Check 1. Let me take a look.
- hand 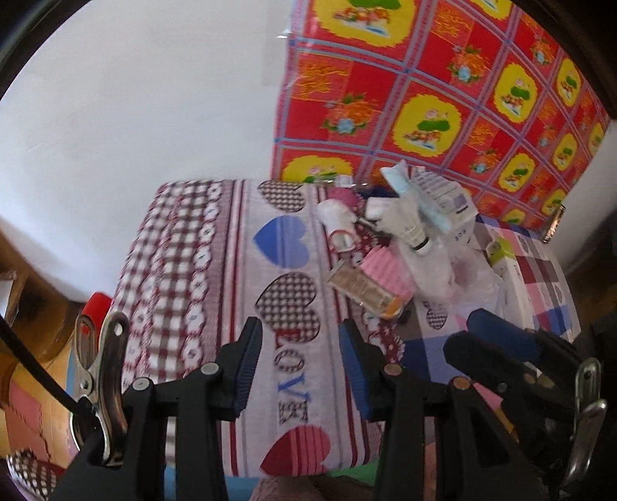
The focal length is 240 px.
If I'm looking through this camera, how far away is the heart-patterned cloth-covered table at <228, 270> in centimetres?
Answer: approx. 27.2 centimeters
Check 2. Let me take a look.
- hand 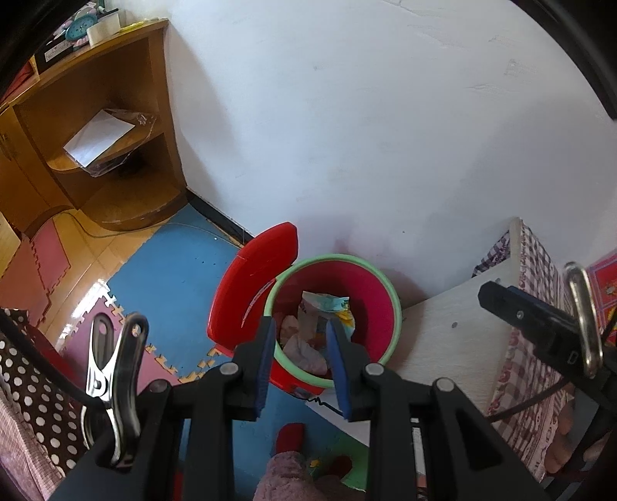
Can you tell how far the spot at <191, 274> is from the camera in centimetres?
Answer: approx. 85.3 centimeters
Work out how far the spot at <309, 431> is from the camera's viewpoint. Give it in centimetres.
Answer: approx. 71.8 centimeters
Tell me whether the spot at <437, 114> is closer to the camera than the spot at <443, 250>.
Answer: yes
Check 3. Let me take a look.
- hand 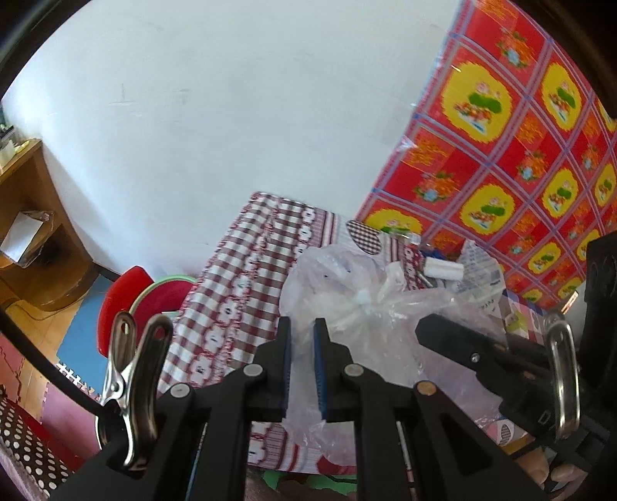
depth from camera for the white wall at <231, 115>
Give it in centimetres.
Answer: approx. 30.6 centimeters
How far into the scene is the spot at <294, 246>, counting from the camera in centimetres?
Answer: approx. 35.4 centimeters
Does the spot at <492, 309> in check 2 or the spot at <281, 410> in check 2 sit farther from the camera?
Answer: the spot at <281, 410> in check 2
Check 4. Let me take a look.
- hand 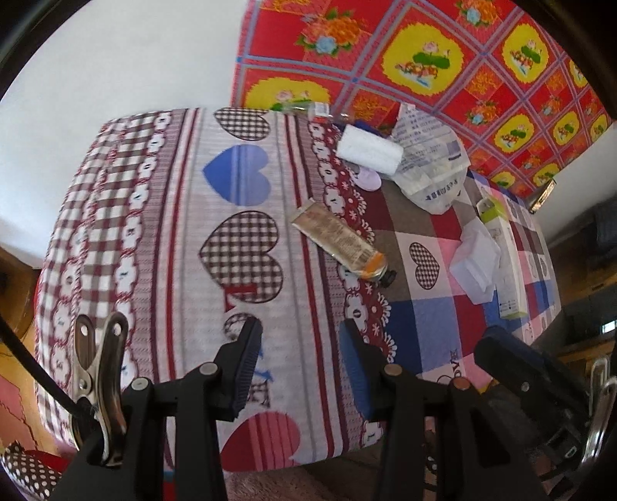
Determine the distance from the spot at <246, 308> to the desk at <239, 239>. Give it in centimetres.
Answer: approx. 5.5 centimeters
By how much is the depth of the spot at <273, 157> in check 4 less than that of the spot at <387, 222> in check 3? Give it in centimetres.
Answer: 18.3 centimeters
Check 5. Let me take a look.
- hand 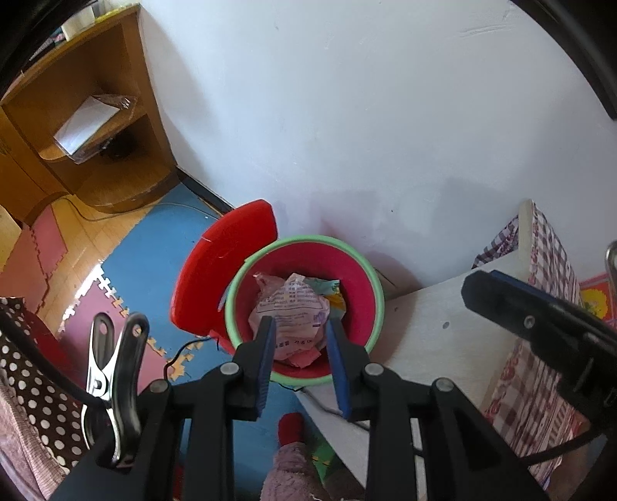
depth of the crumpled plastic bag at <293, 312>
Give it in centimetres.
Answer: approx. 43.4 centimeters
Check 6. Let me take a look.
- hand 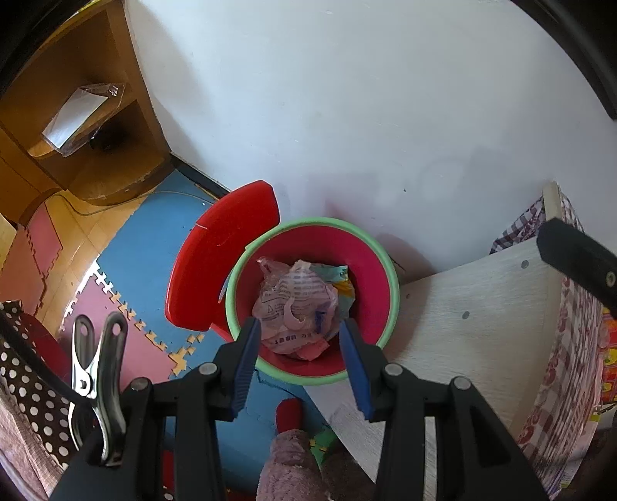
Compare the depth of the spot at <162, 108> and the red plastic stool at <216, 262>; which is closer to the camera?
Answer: the red plastic stool at <216, 262>
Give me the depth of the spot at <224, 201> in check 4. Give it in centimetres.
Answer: approx. 19.4 centimeters
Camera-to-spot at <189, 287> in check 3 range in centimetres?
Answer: approx. 57.1 centimeters
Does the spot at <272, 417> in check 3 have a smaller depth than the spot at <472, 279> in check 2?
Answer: yes
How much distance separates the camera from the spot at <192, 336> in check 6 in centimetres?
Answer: approx. 72.7 centimeters
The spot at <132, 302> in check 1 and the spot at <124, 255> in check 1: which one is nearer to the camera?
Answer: the spot at <132, 302> in check 1
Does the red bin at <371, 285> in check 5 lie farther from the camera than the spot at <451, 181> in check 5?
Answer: yes
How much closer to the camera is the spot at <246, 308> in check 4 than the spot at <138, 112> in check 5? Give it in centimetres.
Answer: 30.0 centimeters
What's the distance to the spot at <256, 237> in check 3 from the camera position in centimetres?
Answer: approx. 34.5 centimeters
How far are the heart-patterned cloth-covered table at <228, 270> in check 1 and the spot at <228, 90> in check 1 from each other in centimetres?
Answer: approx. 23.2 centimeters
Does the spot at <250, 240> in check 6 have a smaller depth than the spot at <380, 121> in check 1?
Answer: no
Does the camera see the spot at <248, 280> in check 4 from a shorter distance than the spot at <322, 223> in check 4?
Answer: yes
